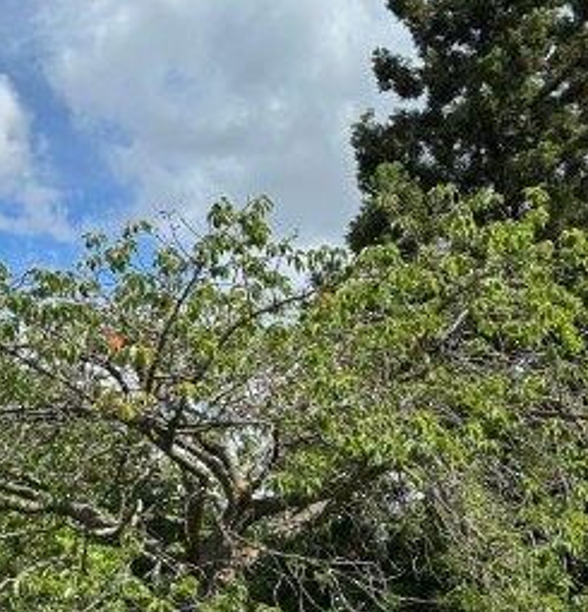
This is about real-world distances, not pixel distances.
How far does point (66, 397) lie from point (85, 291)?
0.89 meters

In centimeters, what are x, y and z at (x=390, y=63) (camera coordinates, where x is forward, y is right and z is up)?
(2259, 153, 387)

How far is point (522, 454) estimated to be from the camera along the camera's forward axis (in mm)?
13390

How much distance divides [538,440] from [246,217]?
3.80 m

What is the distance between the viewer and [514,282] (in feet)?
41.8

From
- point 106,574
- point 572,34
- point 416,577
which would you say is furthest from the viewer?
point 572,34

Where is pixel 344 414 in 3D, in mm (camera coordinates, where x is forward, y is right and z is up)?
(10805, 402, -863)

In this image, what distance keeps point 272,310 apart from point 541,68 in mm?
11628

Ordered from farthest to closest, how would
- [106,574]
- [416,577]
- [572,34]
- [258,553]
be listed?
[572,34] → [416,577] → [258,553] → [106,574]

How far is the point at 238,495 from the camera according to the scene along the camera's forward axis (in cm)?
1236

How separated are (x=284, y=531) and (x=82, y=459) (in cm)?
237

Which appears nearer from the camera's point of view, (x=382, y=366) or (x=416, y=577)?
(x=382, y=366)

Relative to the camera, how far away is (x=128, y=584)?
9362 mm

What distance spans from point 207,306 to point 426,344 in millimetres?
2284

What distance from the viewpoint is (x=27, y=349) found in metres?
11.0

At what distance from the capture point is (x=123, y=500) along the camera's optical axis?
39.0ft

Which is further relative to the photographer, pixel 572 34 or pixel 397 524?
pixel 572 34

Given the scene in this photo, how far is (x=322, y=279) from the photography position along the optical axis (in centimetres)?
1241

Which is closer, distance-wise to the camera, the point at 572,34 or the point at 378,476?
the point at 378,476

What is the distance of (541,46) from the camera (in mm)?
21347

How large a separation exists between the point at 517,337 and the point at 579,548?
204 cm

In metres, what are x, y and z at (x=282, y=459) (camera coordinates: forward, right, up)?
(11.86, -0.10, -1.35)

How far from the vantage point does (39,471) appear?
38.1 feet
